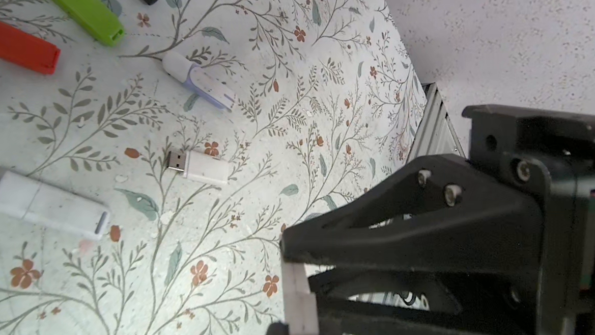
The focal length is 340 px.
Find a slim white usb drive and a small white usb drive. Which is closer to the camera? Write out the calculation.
Slim white usb drive: at (28, 200), depth ~ 17.6 cm
Small white usb drive: at (201, 168), depth ~ 25.3 cm
Depths: 17.6 < 25.3
Answer: slim white usb drive
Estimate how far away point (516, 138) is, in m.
0.115
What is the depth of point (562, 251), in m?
0.100
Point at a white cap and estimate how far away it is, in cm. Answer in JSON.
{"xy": [178, 66], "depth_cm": 25.1}
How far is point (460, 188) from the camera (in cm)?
12.1
